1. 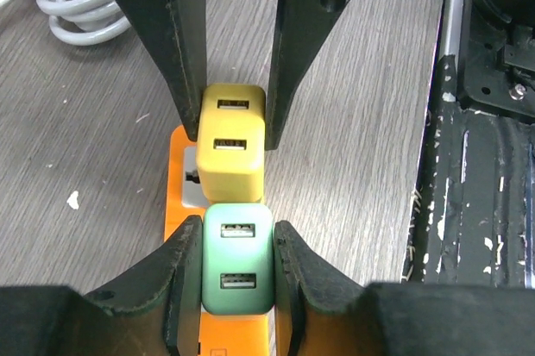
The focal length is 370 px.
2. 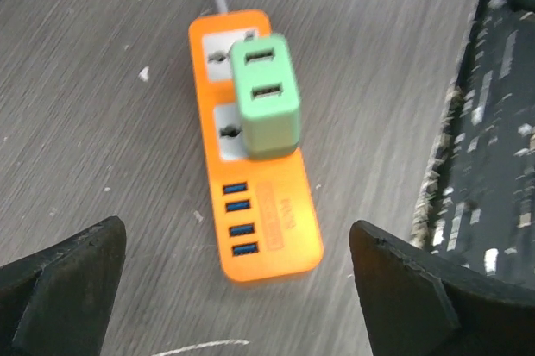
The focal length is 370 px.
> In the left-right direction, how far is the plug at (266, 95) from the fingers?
0.5 inches right.
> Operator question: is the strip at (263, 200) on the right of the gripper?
yes
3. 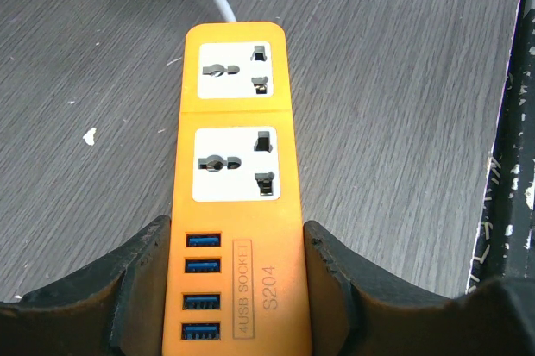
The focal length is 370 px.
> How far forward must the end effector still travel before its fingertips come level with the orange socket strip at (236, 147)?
1.0 inches ahead.
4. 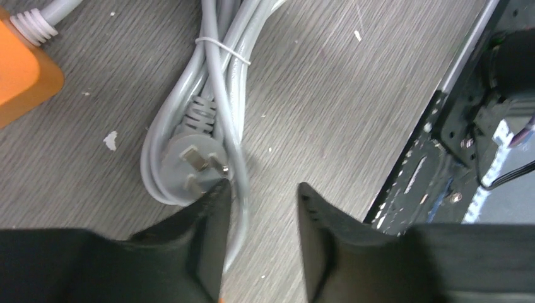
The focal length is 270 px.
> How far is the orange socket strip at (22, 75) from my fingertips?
Close to 4.5 inches.
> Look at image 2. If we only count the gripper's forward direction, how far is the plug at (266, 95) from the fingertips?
Approximately 1.7 inches.
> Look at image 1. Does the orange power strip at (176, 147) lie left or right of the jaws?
Pretty sure it's left.
